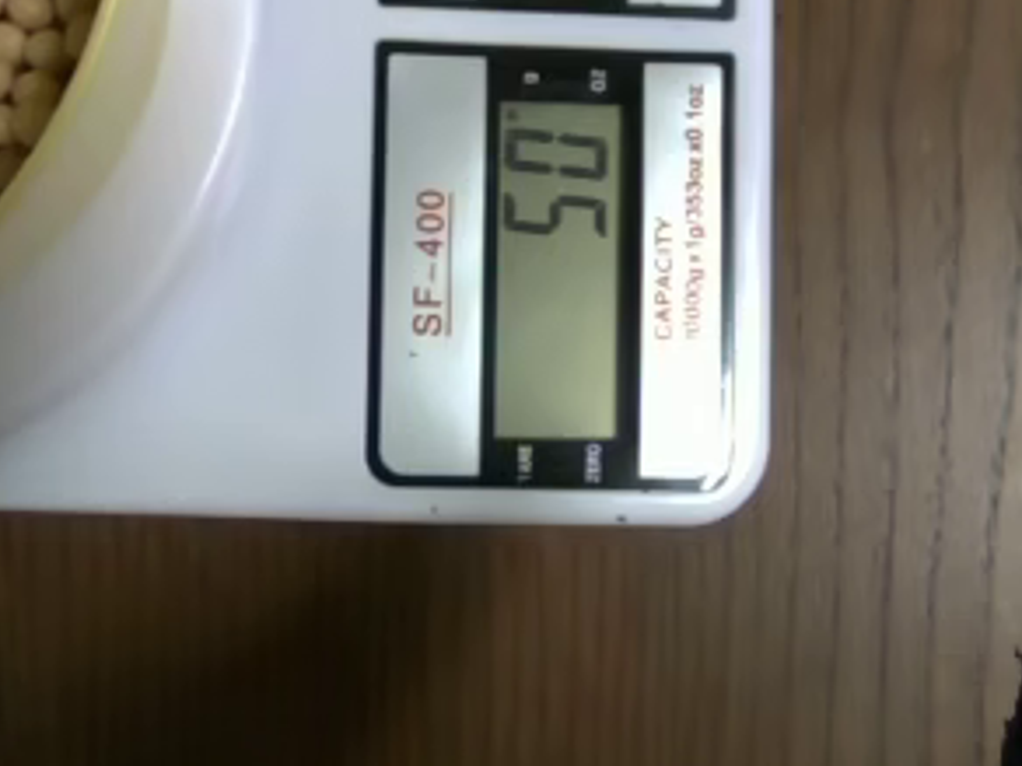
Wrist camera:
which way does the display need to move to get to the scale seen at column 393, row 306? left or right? left
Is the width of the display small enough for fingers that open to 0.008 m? no
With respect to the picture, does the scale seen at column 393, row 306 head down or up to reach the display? up
